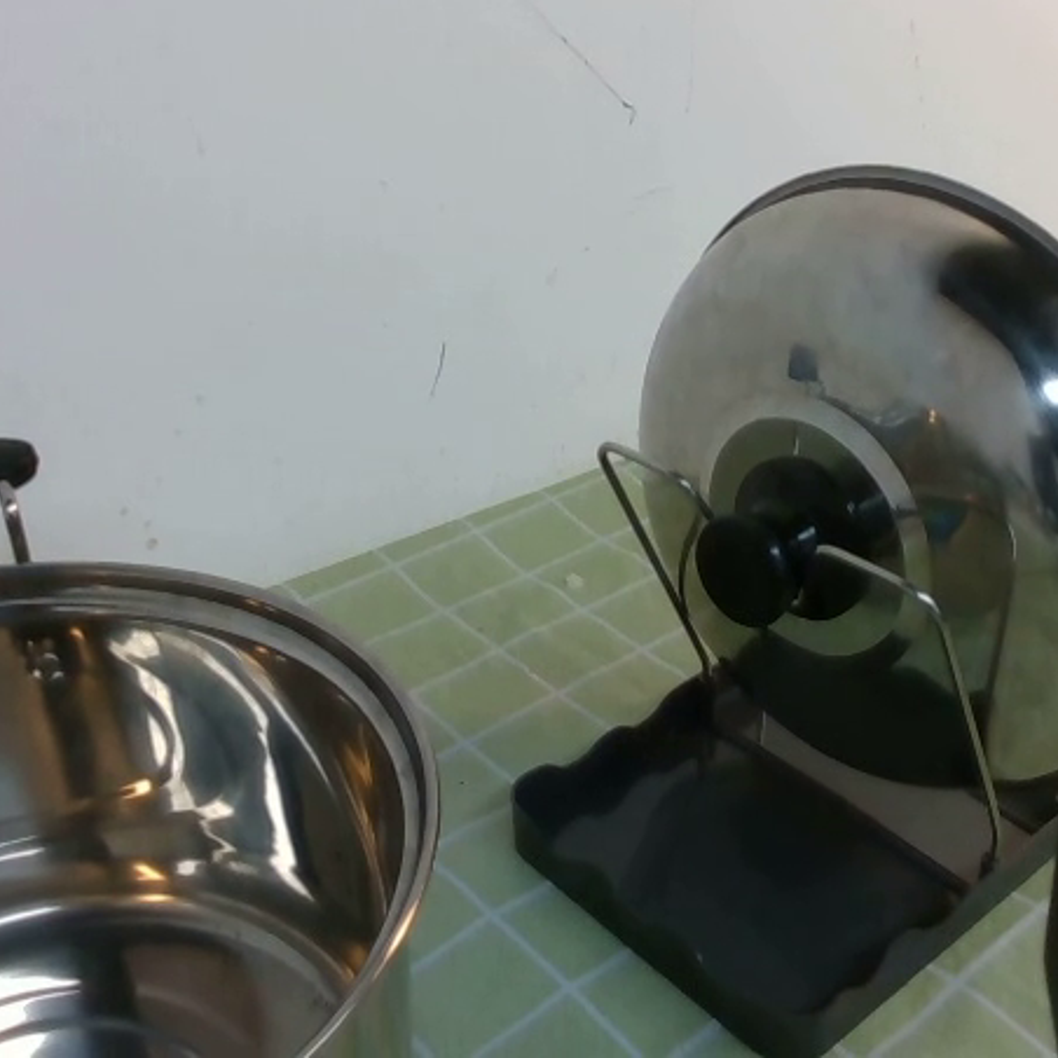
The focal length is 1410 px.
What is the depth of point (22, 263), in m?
0.50
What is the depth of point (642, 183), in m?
0.66
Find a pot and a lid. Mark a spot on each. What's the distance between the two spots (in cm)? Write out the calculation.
Pot: at (157, 787), depth ≈ 45.9 cm
Lid: at (895, 380), depth ≈ 42.4 cm
Difference in the image plane ≈ 26.5 cm
Depth difference = 45.9 - 42.4 = 3.5 cm
Straight-line distance = sqrt(difference in the image plane^2 + depth difference^2) = sqrt(26.5^2 + 3.5^2) = 26.7 cm
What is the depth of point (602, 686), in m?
0.59
